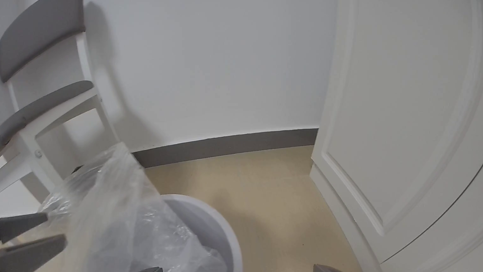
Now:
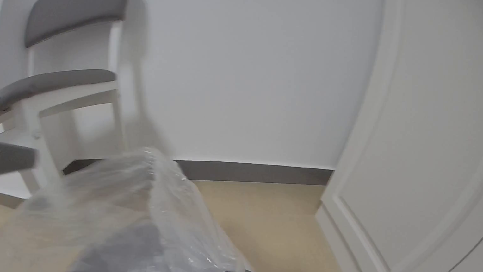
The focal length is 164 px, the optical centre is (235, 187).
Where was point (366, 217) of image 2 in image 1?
[353, 170]
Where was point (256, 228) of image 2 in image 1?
[252, 195]
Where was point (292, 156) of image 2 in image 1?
[279, 121]
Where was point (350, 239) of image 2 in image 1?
[342, 193]
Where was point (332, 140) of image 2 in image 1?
[317, 98]
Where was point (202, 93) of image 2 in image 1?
[177, 77]
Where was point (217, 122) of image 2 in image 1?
[198, 101]
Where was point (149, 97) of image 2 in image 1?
[129, 93]
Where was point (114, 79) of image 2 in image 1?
[92, 86]
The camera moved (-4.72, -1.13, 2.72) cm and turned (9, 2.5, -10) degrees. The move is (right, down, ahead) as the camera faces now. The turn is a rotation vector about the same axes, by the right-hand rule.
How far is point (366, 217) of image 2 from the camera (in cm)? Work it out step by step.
In image 1: (353, 170)
Lens distortion: too large to triangulate
Depth by eye ≈ 33.4 cm
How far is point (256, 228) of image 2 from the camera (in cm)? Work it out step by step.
In image 1: (252, 195)
Lens distortion: small
Corrected for the turn = (252, 195) rotated by (-9, -2.5, 10) degrees = (241, 223)
Disparity in x = 241 − 256 = -15 px
Pixels from centre = 241 − 235 = 6 px
Depth = (focal length × move right − pixels from centre × move ahead) / disparity = (164 × (-4.72) − 6 × 2.72) / (-15) = (-774.08 − 16.32) / (-15) = -790.4 / (-15) = 52.7 cm
